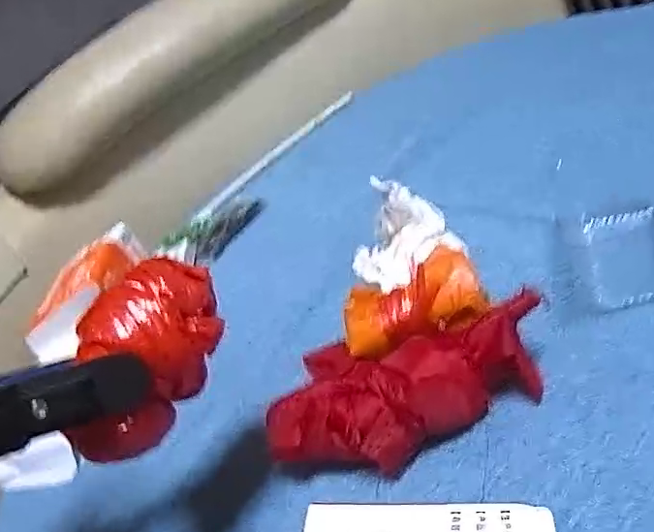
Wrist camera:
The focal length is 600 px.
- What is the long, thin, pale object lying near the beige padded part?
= A thin white stick or straw
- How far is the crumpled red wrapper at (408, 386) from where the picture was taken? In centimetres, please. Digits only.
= 21.7
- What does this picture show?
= Crumpled red, orange and white wads and other bits of litter lie on a blue fabric surface beside a beige padded shape, with a dark gripper jaw reaching in from the left.
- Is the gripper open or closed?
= Can't tell; only one jaw is clearly visible
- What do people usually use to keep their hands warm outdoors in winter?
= Gloves or mittens
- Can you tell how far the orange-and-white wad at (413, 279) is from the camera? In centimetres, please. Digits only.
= 26.7
